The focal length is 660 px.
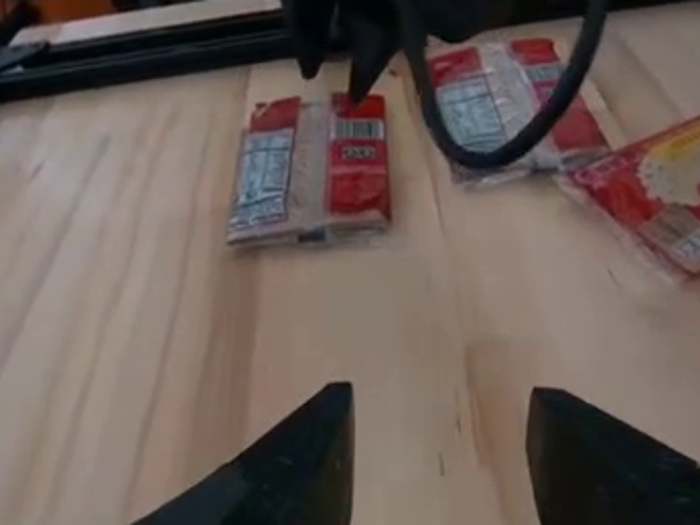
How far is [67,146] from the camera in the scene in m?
0.56

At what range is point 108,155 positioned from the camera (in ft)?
1.76

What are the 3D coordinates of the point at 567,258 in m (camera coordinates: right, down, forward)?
(0.124, -0.002, 0.368)

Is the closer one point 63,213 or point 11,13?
point 63,213

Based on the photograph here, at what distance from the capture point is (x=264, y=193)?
436mm

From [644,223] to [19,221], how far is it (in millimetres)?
419

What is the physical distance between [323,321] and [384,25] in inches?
6.39

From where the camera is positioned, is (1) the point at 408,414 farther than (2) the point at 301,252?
No

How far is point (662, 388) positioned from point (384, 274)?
16.1 centimetres

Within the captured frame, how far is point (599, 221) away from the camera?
15.21 inches

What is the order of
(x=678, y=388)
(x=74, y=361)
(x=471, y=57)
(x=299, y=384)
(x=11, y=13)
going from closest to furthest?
(x=678, y=388) < (x=299, y=384) < (x=74, y=361) < (x=471, y=57) < (x=11, y=13)

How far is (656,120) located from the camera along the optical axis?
0.46 metres

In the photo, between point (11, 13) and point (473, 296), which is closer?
point (473, 296)

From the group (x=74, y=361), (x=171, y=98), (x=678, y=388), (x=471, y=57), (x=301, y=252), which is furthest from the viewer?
(x=171, y=98)

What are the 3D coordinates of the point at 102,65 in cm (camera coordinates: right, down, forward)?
(-22.7, -18.1, 63.2)

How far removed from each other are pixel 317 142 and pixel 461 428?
0.25 meters

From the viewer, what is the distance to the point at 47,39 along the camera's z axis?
73.8cm

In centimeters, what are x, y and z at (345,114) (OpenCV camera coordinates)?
(-0.2, -11.0, 49.9)

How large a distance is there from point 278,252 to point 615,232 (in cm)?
20.2

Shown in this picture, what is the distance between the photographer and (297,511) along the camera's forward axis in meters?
0.06

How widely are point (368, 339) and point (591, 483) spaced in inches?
10.54

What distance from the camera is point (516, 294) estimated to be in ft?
1.16

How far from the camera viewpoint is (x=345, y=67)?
1.940 ft
